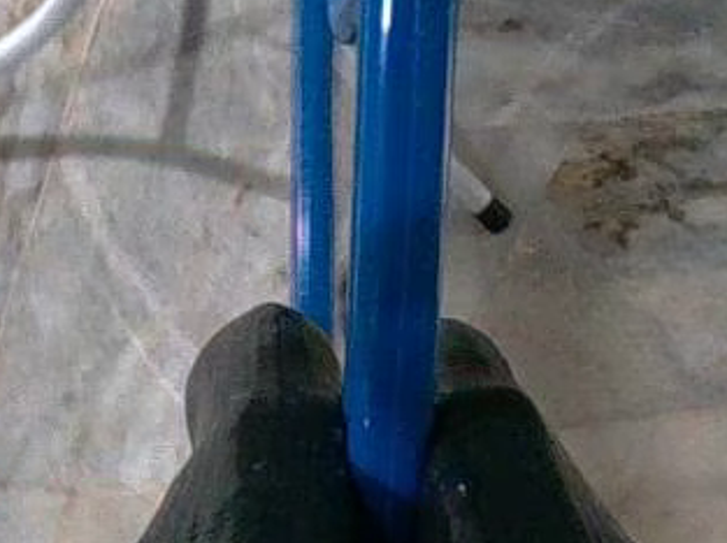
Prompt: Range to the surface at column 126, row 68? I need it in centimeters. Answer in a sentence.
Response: The camera is separated from the surface at column 126, row 68 by 87.2 centimetres.

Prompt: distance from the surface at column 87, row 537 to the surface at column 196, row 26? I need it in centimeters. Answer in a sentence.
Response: The straight-line distance between the surface at column 87, row 537 and the surface at column 196, row 26 is 48.7 centimetres.

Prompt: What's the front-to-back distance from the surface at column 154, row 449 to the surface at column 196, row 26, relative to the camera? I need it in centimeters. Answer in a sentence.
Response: Relative to the surface at column 154, row 449, the surface at column 196, row 26 is further back by 16.1 centimetres.

